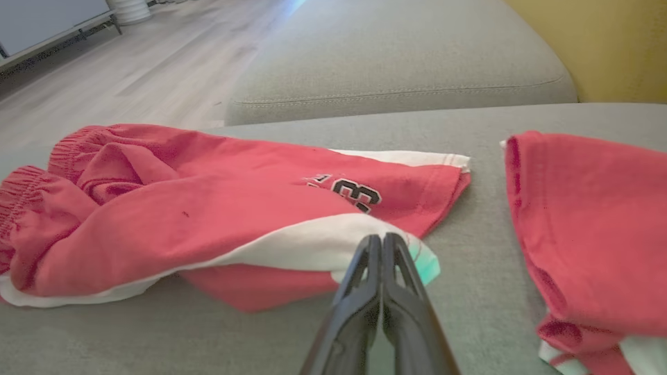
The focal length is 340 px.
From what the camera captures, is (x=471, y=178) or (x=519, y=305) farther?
(x=471, y=178)

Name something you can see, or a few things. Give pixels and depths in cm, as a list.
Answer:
- red shorts (210, 207): 17.6 cm

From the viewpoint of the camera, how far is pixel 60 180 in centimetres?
23.3

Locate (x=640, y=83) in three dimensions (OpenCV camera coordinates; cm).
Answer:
(40.1, -13.9, 40.4)

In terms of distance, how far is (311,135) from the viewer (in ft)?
1.137

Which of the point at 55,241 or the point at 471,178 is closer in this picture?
the point at 55,241

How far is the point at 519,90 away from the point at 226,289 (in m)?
0.479

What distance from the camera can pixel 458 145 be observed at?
0.944 feet

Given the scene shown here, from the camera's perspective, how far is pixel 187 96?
1.549 metres

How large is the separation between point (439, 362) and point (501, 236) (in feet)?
0.529

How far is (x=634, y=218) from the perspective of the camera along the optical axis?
159 mm

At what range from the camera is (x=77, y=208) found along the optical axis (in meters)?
0.216

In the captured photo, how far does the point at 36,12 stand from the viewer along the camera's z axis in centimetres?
210.1

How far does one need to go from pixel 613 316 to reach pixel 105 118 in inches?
68.68

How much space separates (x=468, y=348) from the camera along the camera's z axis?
0.488 ft

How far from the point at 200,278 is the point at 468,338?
0.425 feet

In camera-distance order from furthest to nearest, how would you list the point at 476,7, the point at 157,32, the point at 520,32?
the point at 157,32, the point at 476,7, the point at 520,32

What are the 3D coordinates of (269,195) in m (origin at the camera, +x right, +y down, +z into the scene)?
(-0.031, 0.004, 0.174)
